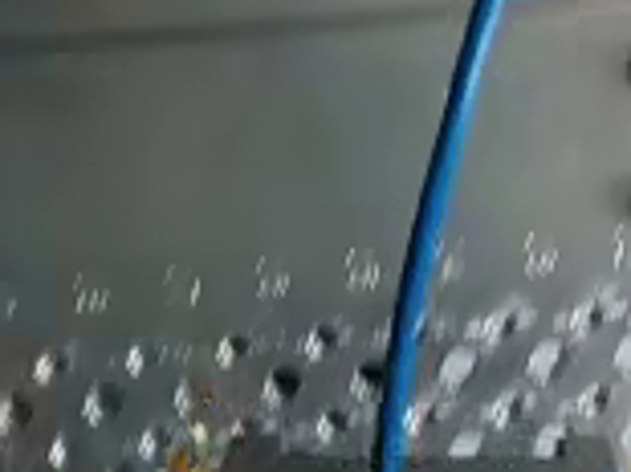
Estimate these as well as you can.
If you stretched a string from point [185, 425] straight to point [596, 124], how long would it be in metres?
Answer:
0.113 metres
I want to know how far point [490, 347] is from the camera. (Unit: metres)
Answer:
0.272 metres
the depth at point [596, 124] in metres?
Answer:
0.265 metres
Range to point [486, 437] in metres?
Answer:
0.275 metres
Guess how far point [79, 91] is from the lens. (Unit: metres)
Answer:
0.267 metres
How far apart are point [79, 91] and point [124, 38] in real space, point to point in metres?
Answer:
0.015 metres
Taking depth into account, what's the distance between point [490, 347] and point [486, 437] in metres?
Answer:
0.021 metres
